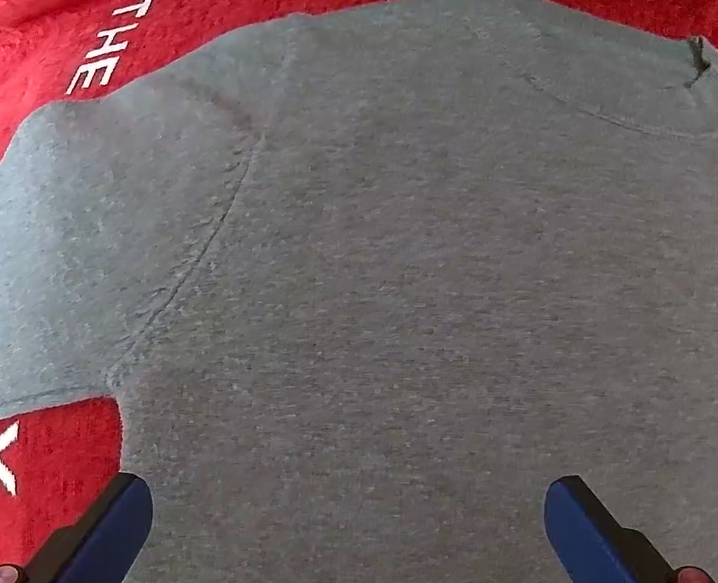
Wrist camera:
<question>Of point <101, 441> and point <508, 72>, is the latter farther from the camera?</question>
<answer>yes</answer>
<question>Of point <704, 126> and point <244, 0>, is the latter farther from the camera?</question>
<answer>yes</answer>
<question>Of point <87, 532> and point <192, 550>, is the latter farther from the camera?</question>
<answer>yes</answer>
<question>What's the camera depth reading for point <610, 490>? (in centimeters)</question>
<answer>11.8</answer>
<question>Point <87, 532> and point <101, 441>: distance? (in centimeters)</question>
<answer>7.6</answer>
